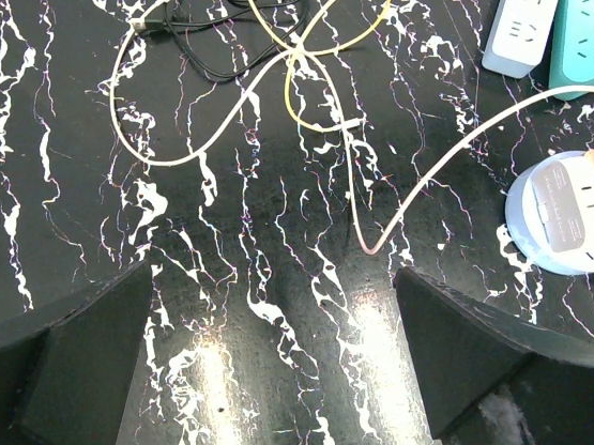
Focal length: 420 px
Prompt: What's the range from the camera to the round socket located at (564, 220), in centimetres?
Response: The round socket located at (564, 220) sits about 29.6 centimetres away.

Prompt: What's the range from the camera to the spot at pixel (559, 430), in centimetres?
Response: The spot at pixel (559, 430) sits about 6.8 centimetres away.

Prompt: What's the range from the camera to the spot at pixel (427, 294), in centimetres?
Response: The spot at pixel (427, 294) sits about 12.3 centimetres away.

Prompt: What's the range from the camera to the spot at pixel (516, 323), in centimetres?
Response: The spot at pixel (516, 323) sits about 9.5 centimetres away.

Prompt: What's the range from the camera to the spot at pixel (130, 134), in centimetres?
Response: The spot at pixel (130, 134) sits about 37.7 centimetres away.

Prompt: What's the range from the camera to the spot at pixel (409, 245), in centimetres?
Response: The spot at pixel (409, 245) sits about 36.2 centimetres away.

